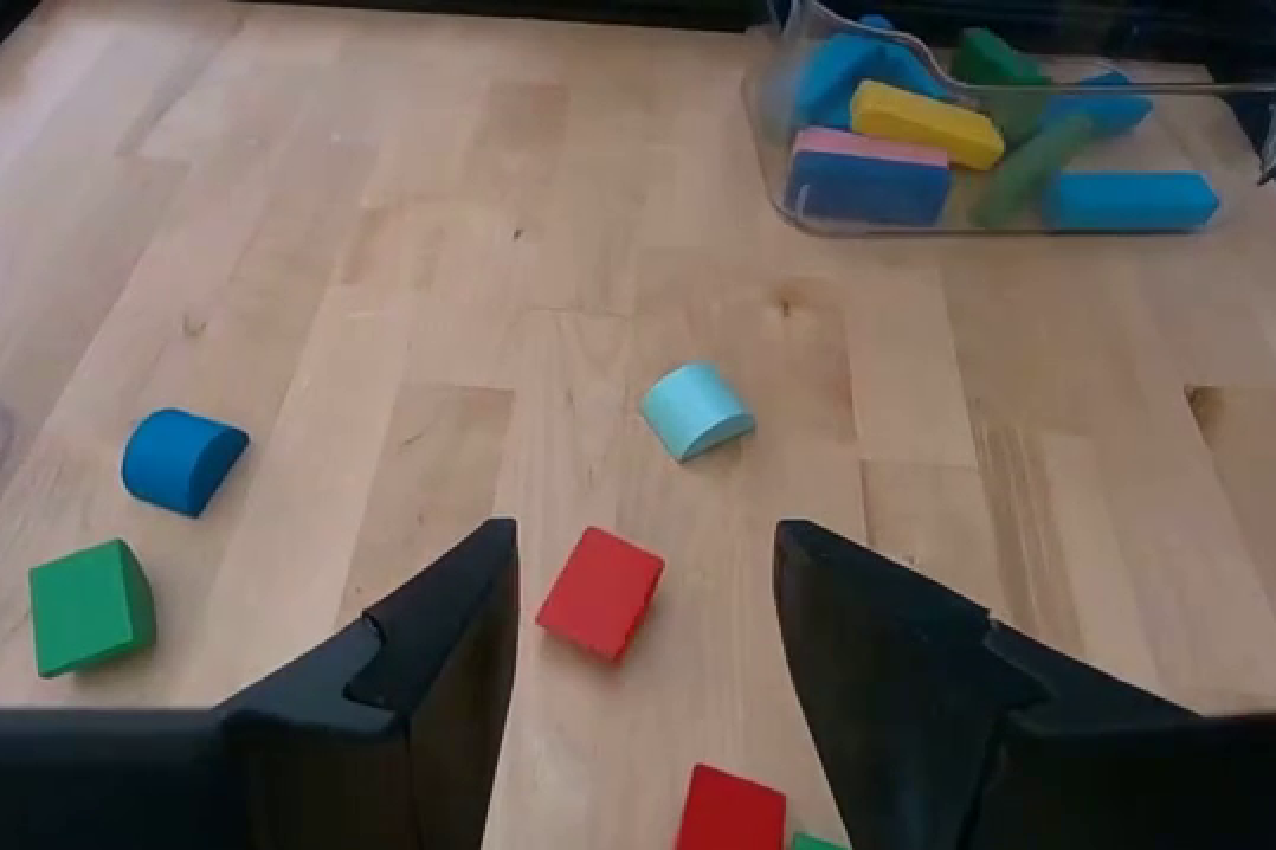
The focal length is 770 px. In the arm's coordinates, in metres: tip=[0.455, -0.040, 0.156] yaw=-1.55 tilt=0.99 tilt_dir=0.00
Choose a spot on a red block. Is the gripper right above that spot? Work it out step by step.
Red block: at (597, 602)
Going straight down, the gripper lands at: (593, 799)
Error right in the image ≈ 0.001 m
Error up in the image ≈ 0.055 m
Image right, in the arm's axes = (cos(yaw), sin(yaw)) = (cos(-1.55), sin(-1.55)) = (0.021, -1.000)
Image up, in the arm's axes = (-sin(yaw), cos(yaw)) = (1.000, 0.021)
Move = error right × image right + error up × image up = 0.001 × (0.021, -1.000) + 0.055 × (1.000, 0.021) = (0.055, 0.000) m
Target = tip + move = (0.455, -0.040) + (0.055, 0.000) = (0.510, -0.040) m
Length of the move = √(0.055² + 0.000²) = 0.055 m
Lined up (within 0.02 m)? 0.055 ≥ 0.02, so no
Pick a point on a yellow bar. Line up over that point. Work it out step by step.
Yellow bar: at (903, 117)
Going straight down, the gripper lands at: (593, 799)
Error right in the image ≈ 0.151 m
Error up in the image ≈ 0.294 m
Image right, in the arm's axes = (cos(yaw), sin(yaw)) = (cos(-1.55), sin(-1.55)) = (0.021, -1.000)
Image up, in the arm's axes = (-sin(yaw), cos(yaw)) = (1.000, 0.021)
Move = error right × image right + error up × image up = 0.151 × (0.021, -1.000) + 0.294 × (1.000, 0.021) = (0.297, -0.145) m
Target = tip + move = (0.455, -0.040) + (0.297, -0.145) = (0.752, -0.185) m
Length of the move = √(0.297² + (-0.145)²) = 0.331 m
Lined up to begin with (within 0.02 m)? 0.331 ≥ 0.02, so no
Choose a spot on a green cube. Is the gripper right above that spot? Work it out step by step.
Green cube: at (91, 595)
Going straight down, the gripper lands at: (593, 799)
Error right in the image ≈ -0.164 m
Error up in the image ≈ 0.055 m
Image right, in the arm's axes = (cos(yaw), sin(yaw)) = (cos(-1.55), sin(-1.55)) = (0.021, -1.000)
Image up, in the arm's axes = (-sin(yaw), cos(yaw)) = (1.000, 0.021)
Move = error right × image right + error up × image up = -0.164 × (0.021, -1.000) + 0.055 × (1.000, 0.021) = (0.052, 0.165) m
Target = tip + move = (0.455, -0.040) + (0.052, 0.165) = (0.507, 0.125) m
Length of the move = √(0.052² + 0.165²) = 0.173 m
Lined up (within 0.02 m)? 0.173 ≥ 0.02, so no
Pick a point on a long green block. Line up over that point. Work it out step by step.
Long green block: at (1033, 164)
Going straight down, the gripper lands at: (593, 799)
Error right in the image ≈ 0.217 m
Error up in the image ≈ 0.279 m
Image right, in the arm's axes = (cos(yaw), sin(yaw)) = (cos(-1.55), sin(-1.55)) = (0.021, -1.000)
Image up, in the arm's axes = (-sin(yaw), cos(yaw)) = (1.000, 0.021)
Move = error right × image right + error up × image up = 0.217 × (0.021, -1.000) + 0.279 × (1.000, 0.021) = (0.284, -0.211) m
Target = tip + move = (0.455, -0.040) + (0.284, -0.211) = (0.739, -0.251) m
Length of the move = √(0.284² + (-0.211)²) = 0.354 m
Lined up to begin with (within 0.02 m)? 0.354 ≥ 0.02, so no
